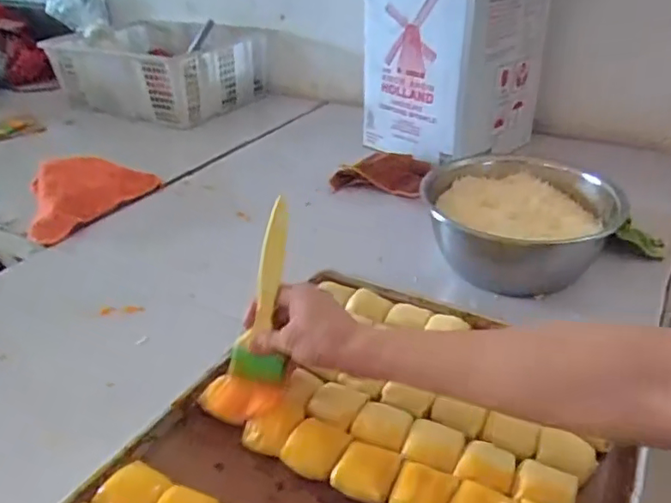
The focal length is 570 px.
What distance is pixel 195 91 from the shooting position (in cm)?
122.1

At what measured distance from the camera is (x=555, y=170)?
79.5 centimetres

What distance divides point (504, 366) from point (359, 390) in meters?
0.181

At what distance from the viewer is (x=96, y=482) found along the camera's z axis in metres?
0.473

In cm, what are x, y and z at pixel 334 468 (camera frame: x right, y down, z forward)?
(-0.1, 18.6, 48.8)

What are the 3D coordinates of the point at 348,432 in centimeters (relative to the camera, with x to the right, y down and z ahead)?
(1.2, 16.4, 51.8)

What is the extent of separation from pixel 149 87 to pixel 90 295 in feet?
2.052

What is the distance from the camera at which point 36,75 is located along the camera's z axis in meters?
1.525

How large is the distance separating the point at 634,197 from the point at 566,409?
3.200ft

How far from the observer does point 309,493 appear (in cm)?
48.9

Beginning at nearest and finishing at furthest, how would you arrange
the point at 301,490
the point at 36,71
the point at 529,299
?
the point at 301,490, the point at 529,299, the point at 36,71

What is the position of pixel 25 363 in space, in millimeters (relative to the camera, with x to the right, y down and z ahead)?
(-351, 127, 644)

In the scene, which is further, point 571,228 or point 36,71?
point 36,71

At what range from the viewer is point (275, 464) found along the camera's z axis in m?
0.510

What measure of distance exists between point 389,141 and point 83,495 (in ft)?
2.587

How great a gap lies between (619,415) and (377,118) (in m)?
0.787

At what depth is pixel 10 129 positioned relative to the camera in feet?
4.109

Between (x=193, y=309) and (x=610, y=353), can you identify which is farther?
(x=193, y=309)

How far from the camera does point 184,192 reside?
3.128ft

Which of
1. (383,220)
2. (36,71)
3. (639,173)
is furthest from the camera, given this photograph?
(36,71)

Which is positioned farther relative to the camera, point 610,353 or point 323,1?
point 323,1

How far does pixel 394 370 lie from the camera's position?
1.530 feet

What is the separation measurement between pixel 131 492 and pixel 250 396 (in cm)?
12.6
